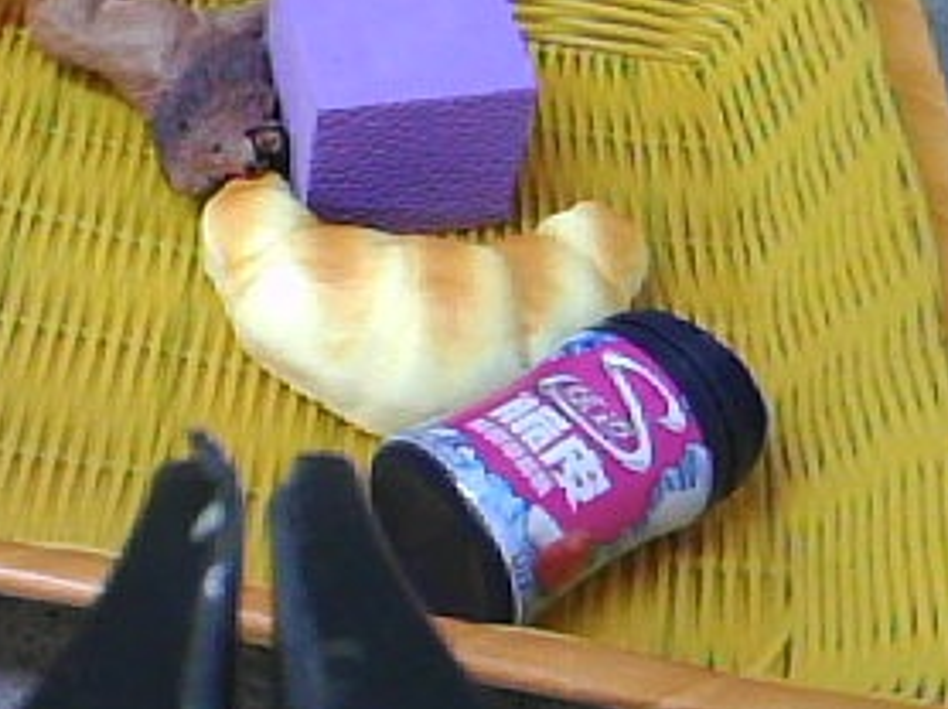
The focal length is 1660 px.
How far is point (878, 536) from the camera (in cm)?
36.7
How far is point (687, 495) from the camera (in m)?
0.369
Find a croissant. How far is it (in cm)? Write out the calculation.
Position in the image: (397, 328)
Endpoints: (219, 295), (586, 326)
Size in pixels = √((586 − 219)² + (326 − 295)²) = 368 px
True size ≈ 9.1 cm
Distance from the camera = focal length × true size / size in pixels = 1660 × 9.1 / 368 = 41.0 cm
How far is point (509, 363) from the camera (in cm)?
39.5
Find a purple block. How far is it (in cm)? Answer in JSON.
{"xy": [407, 76], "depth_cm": 42.7}
